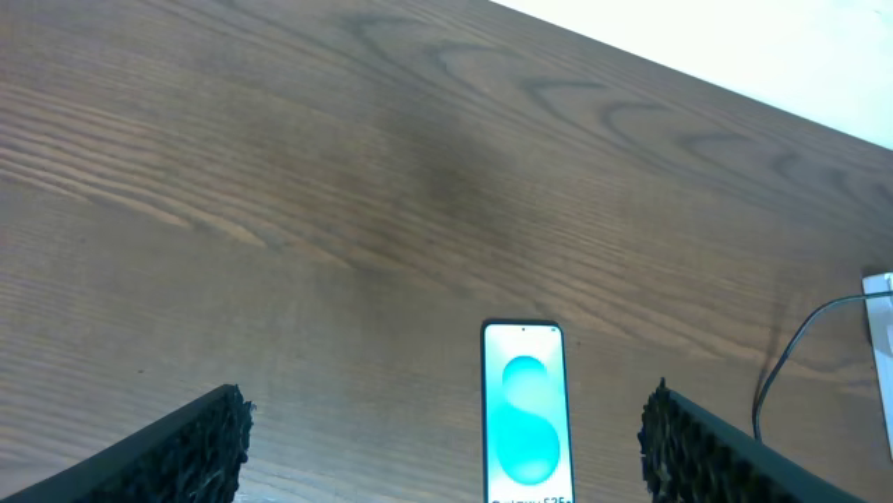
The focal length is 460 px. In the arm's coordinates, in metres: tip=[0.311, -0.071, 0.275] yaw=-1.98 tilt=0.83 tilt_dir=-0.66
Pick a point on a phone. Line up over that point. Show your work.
Phone: pixel (528, 465)
Spot straight below the gripper: (351, 412)
Error right in the image ~ 0.144 m
Error up in the image ~ -0.040 m
Image right, in the arm's axes = (cos(yaw), sin(yaw)) = (cos(-1.98), sin(-1.98)) = (-0.398, -0.917)
Image up, in the arm's axes = (-sin(yaw), cos(yaw)) = (0.917, -0.398)
Move = error right * image right + error up * image up = 0.144 * (-0.398, -0.917) + (-0.040) * (0.917, -0.398) = (-0.094, -0.116) m
New position = tip + move = (0.311, -0.071) + (-0.094, -0.116) = (0.217, -0.187) m
Length of the move = sqrt((-0.094)**2 + (-0.116)**2) = 0.149 m
Lined up before moving (within 0.02 m)? 0.149 >= 0.02, so no
